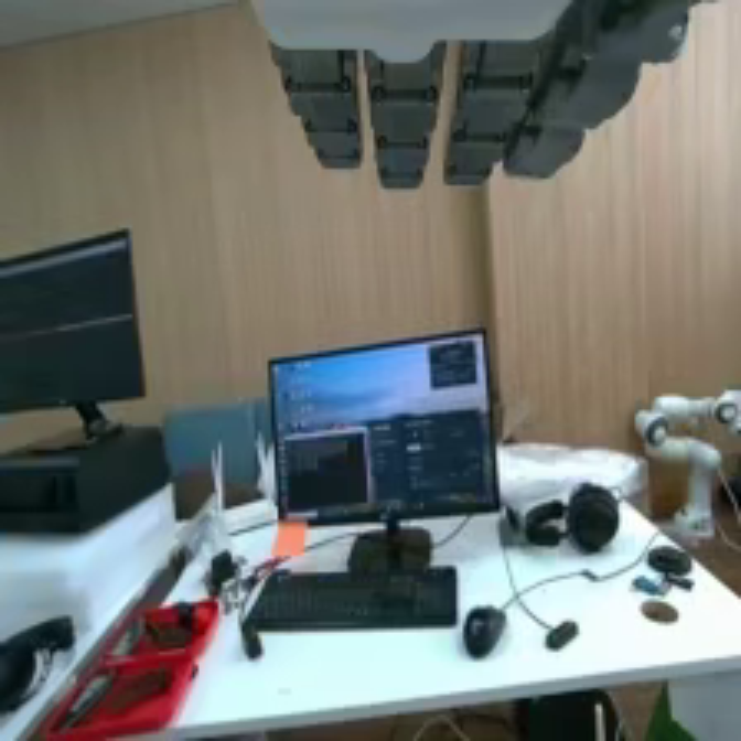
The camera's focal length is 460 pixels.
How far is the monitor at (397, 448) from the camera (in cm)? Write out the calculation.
Actual size ≈ 54.6 cm
Endpoints: (275, 458), (496, 441)
Apparent size = √((496 - 275)² + (458 - 441)²) = 222 px
Depth = focal length × actual size / apparent size = 460 × 54.6 / 222 = 113.1 cm
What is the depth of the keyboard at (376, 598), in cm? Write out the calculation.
Actual size ≈ 43.4 cm
Endpoints: (255, 602), (454, 596)
Apparent size = √((454 - 255)² + (602 - 596)²) = 199 px
Depth = focal length × actual size / apparent size = 460 × 43.4 / 199 = 100.3 cm
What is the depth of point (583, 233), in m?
2.568
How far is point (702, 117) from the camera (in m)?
2.567
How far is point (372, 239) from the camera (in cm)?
283.1
